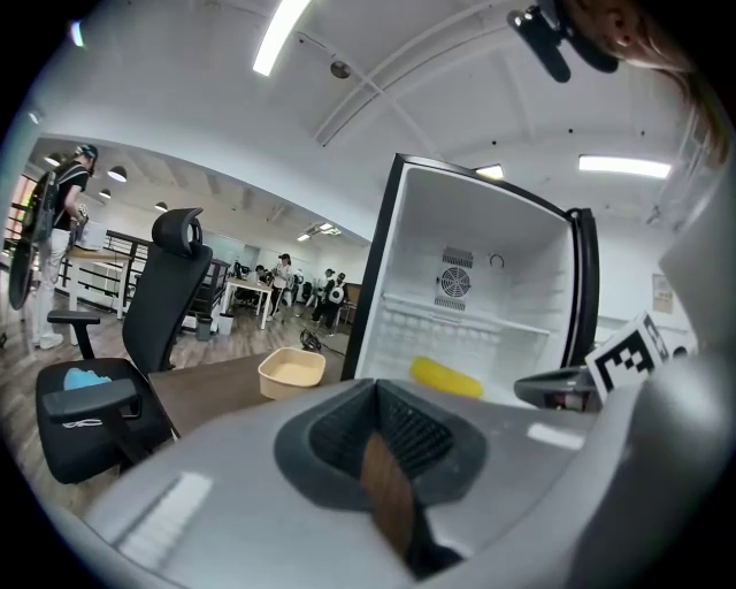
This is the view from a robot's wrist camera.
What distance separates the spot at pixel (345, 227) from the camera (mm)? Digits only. 3099
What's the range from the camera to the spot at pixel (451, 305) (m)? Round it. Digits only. 0.45
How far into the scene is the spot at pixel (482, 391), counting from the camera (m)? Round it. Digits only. 0.29
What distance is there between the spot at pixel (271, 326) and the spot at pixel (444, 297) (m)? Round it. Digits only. 3.36
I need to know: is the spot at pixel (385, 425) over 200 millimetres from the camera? No
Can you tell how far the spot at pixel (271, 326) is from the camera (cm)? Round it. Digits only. 302
